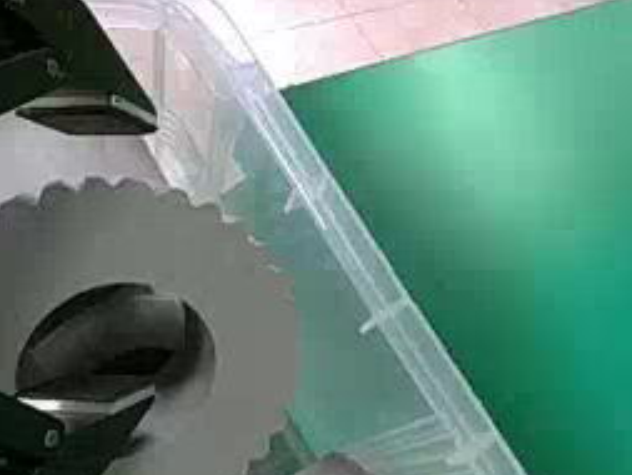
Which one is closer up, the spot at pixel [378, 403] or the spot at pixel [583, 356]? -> the spot at pixel [378, 403]
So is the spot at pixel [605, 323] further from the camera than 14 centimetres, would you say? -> yes
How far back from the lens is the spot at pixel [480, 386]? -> roughly 31.3 centimetres
